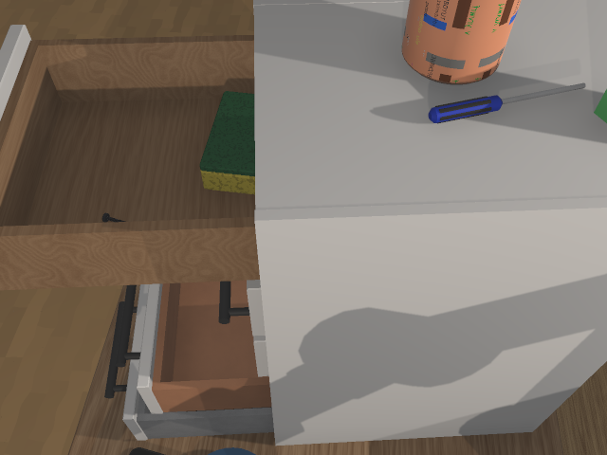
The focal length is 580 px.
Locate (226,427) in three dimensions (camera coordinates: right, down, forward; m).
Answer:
(-0.092, 0.238, 0.685)

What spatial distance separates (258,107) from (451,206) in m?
0.150

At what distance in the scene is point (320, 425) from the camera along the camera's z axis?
65.3cm

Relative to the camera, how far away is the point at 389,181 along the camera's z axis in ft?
1.194

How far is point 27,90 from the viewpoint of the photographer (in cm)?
45.7

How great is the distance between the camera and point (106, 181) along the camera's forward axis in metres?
0.475

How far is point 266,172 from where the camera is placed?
14.46 inches

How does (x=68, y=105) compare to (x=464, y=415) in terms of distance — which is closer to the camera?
(x=68, y=105)

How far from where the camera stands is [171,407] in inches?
24.43

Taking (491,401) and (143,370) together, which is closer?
(143,370)

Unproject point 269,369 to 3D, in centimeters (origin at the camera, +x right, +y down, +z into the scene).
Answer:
(-3.0, 12.8, 52.0)

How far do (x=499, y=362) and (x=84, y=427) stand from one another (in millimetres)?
503

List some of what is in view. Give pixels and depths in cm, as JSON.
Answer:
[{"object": "screwdriver", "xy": [486, 104], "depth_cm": 39.4}]

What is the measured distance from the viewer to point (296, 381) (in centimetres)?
54.6

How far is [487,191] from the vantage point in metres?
0.360

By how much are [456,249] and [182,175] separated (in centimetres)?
23.2

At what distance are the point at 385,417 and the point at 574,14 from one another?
0.443 meters

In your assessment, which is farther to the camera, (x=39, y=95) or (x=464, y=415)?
(x=464, y=415)
